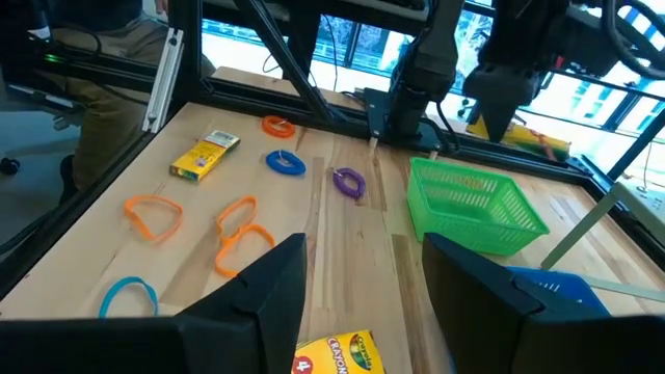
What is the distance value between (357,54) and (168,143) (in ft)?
10.533

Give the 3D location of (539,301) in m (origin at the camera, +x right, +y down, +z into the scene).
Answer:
(0.037, 0.022, 0.062)

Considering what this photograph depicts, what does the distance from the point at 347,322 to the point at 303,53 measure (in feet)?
2.878

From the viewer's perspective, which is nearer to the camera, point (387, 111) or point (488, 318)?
point (488, 318)

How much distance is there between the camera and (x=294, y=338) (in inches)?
3.39

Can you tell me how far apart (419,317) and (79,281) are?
11.57 inches

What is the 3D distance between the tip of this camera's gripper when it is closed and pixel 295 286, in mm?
34

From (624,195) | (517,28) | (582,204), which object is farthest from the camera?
(582,204)

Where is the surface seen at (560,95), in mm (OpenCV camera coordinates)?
(2105, -868, 3168)

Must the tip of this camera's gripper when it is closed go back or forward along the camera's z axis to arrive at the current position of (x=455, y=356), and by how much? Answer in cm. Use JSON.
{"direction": "back", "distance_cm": 2.6}

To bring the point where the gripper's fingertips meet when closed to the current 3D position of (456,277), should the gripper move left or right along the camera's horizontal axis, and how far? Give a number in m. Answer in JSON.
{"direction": "right", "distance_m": 0.018}

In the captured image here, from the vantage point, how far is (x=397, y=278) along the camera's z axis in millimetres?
349

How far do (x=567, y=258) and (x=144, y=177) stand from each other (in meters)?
0.541

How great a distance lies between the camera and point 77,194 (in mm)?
339

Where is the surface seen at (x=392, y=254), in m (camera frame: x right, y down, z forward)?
(0.060, 0.076, 0.377)

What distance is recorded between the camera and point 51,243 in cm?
28.8

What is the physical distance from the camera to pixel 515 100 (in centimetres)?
28.8

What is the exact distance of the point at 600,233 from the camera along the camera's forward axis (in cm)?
51.5

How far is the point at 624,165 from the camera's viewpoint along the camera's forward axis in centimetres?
289.6

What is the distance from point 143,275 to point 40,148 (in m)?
1.775

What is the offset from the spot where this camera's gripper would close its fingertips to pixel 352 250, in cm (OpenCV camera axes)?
(0.4, 5.2, 25.8)

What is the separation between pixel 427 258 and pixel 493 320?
1.30 inches

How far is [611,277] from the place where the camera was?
1.419 feet

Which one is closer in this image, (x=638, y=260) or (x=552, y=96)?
(x=638, y=260)

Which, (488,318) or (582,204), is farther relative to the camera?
(582,204)

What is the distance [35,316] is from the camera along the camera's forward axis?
0.241 meters

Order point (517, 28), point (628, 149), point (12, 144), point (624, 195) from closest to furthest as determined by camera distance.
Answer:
1. point (517, 28)
2. point (624, 195)
3. point (12, 144)
4. point (628, 149)
